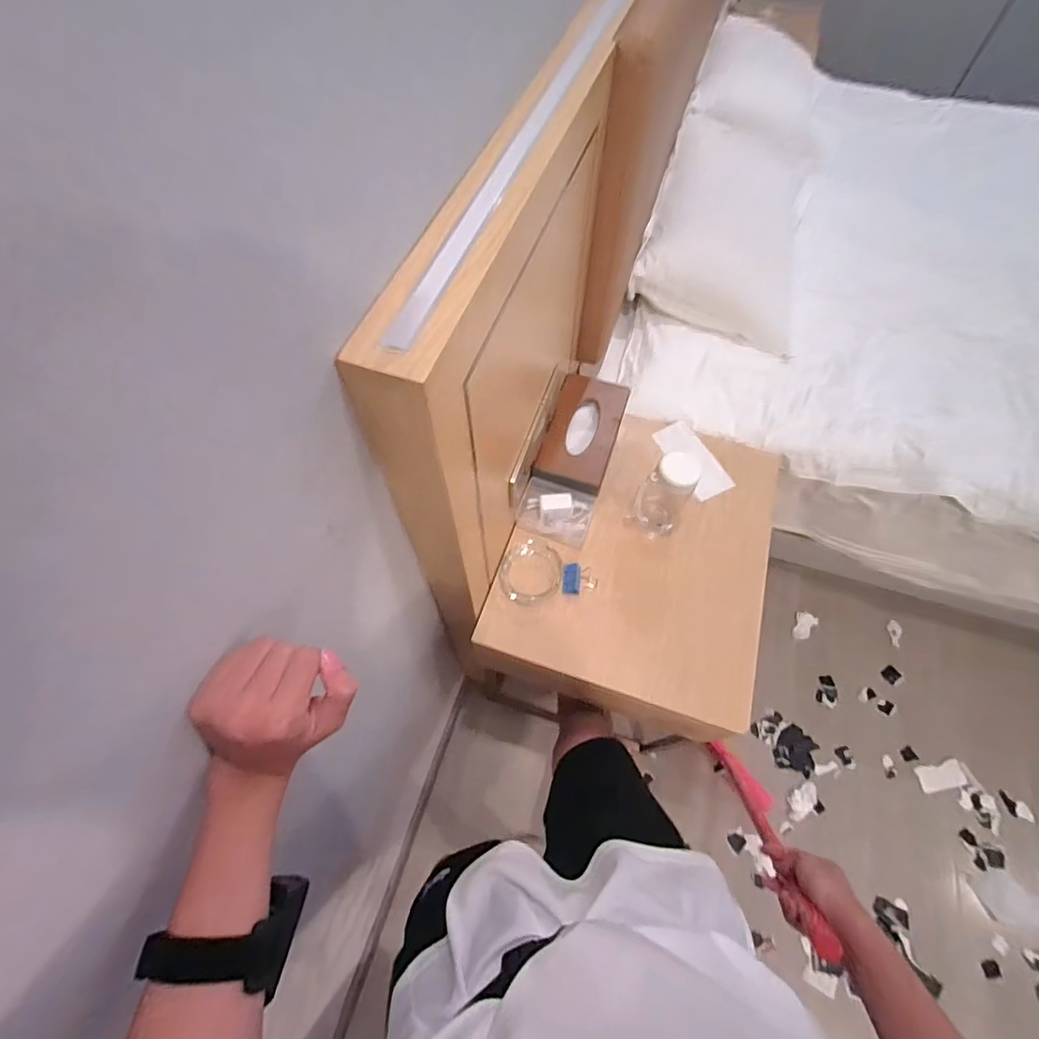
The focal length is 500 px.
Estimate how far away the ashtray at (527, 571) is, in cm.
84.3
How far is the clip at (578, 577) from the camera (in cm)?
83.7
